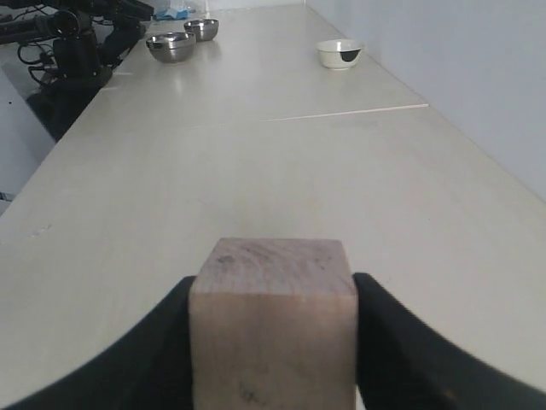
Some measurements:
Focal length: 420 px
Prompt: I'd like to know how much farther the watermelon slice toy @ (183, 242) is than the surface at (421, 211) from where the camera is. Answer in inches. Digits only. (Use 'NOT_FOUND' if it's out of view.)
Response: NOT_FOUND

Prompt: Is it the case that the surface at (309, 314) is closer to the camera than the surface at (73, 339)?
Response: yes

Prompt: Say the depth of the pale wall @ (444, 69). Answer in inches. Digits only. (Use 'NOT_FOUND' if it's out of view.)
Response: 30.4

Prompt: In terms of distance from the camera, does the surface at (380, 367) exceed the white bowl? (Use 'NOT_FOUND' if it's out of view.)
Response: no

